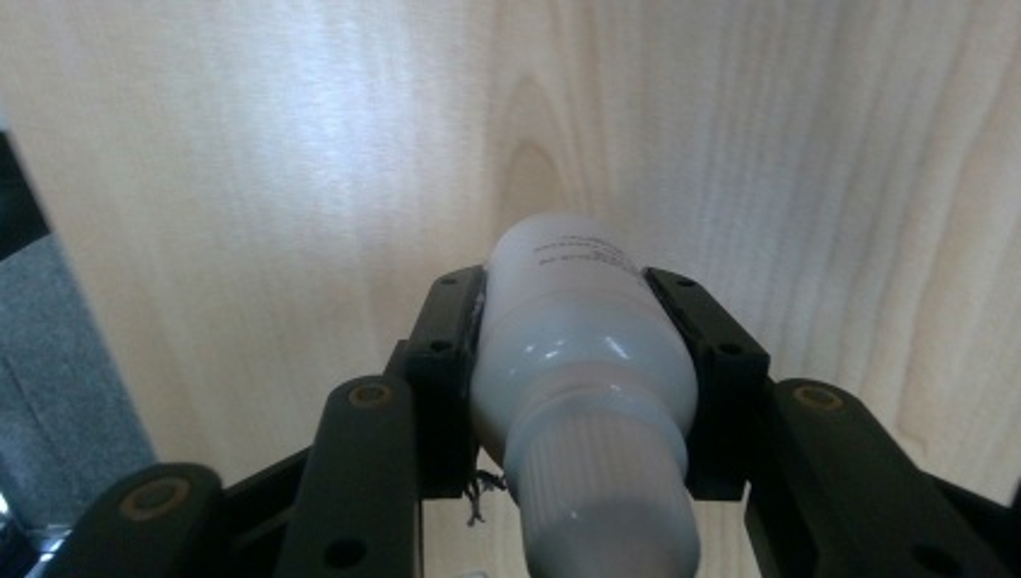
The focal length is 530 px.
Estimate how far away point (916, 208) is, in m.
0.138
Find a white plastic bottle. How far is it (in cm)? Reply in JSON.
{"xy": [583, 379], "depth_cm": 6.8}
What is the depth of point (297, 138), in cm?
12.6
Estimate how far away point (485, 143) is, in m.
0.128
